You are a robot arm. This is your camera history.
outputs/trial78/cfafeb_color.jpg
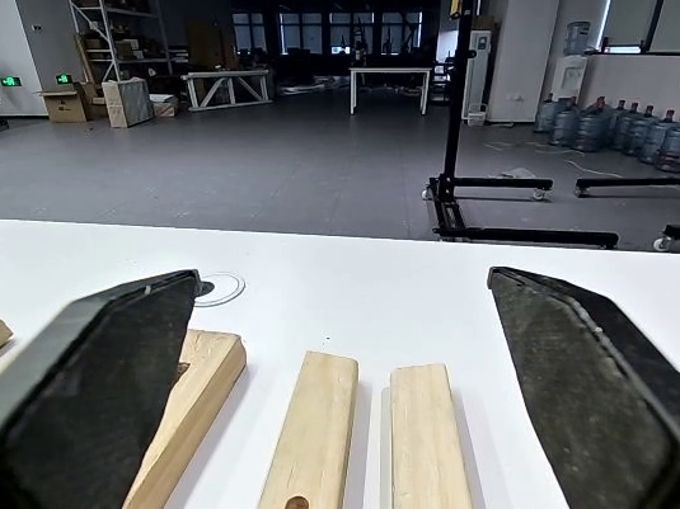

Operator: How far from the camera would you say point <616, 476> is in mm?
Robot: 55
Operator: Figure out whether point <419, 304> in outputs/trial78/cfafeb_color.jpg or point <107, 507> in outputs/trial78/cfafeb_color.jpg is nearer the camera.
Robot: point <107, 507> in outputs/trial78/cfafeb_color.jpg
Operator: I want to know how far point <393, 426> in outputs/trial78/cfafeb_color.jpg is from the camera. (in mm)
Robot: 207
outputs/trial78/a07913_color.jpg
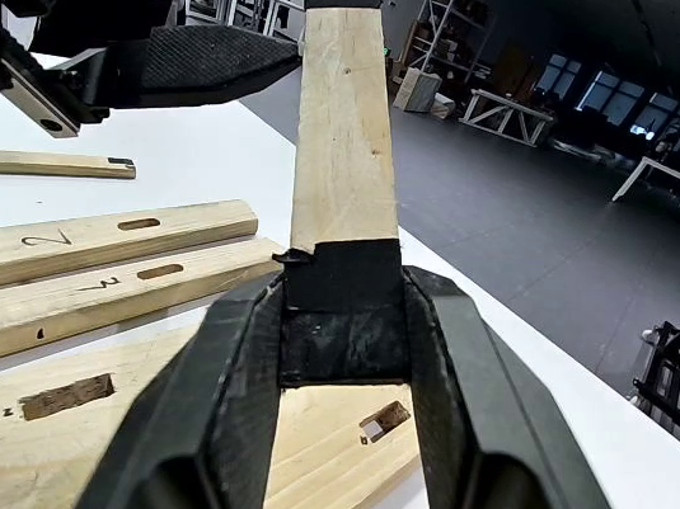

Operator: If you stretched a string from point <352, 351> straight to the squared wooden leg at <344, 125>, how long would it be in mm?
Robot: 73
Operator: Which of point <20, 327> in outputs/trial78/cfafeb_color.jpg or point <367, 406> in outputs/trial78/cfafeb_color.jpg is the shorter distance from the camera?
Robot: point <367, 406> in outputs/trial78/cfafeb_color.jpg
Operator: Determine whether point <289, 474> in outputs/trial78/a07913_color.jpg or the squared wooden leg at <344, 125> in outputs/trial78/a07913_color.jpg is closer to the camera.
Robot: squared wooden leg at <344, 125> in outputs/trial78/a07913_color.jpg
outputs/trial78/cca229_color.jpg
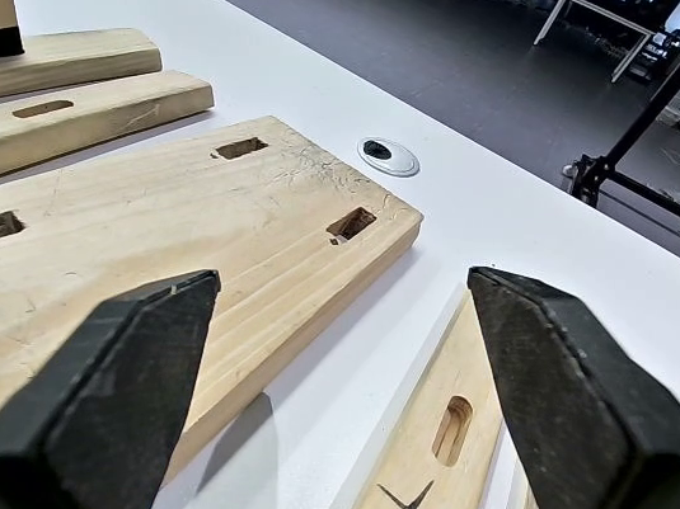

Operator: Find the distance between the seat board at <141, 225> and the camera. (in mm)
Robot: 173
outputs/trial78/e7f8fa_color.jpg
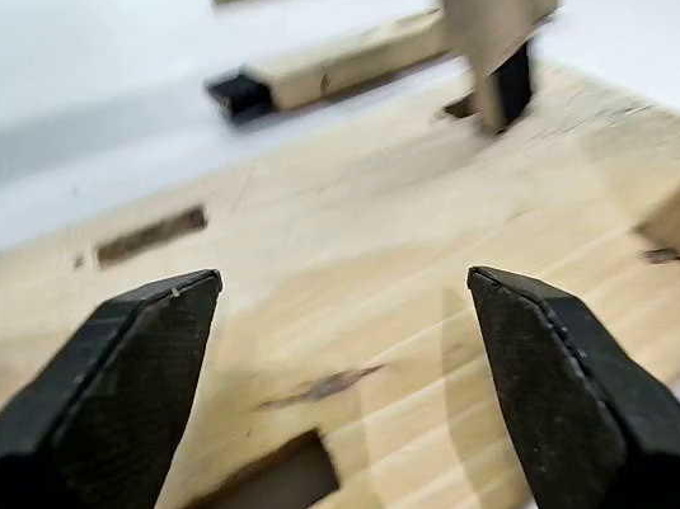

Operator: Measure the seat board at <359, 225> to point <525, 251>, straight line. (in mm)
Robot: 53
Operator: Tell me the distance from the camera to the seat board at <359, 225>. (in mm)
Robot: 135
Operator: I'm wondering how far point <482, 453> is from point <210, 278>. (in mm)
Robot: 74
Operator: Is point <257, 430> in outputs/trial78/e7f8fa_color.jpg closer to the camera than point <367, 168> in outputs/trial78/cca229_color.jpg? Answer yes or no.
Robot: yes
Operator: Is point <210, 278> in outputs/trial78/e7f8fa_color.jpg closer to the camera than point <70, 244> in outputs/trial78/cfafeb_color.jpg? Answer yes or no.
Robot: yes
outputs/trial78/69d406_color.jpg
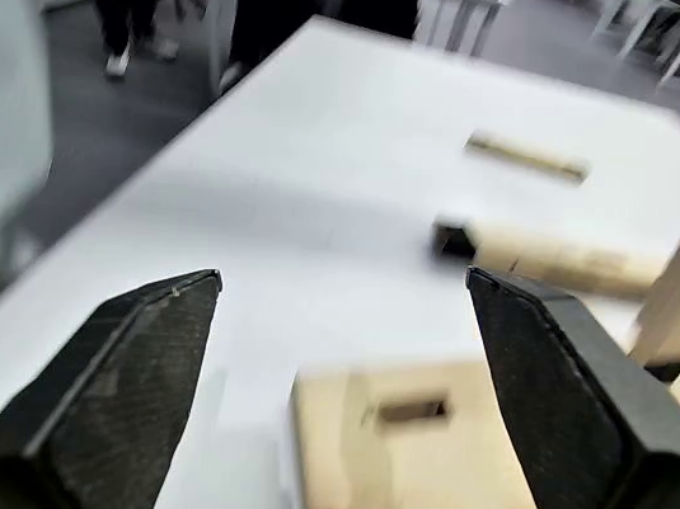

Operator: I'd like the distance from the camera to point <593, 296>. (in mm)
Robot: 255
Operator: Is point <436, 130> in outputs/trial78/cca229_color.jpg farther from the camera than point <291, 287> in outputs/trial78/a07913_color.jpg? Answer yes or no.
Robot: yes
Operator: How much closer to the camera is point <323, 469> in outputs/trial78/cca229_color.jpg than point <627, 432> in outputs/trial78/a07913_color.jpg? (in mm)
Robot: 190
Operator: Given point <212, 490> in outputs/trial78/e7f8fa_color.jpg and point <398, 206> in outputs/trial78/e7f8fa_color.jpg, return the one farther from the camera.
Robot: point <398, 206> in outputs/trial78/e7f8fa_color.jpg
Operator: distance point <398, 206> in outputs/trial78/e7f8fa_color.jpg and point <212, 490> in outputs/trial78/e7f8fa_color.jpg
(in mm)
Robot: 102
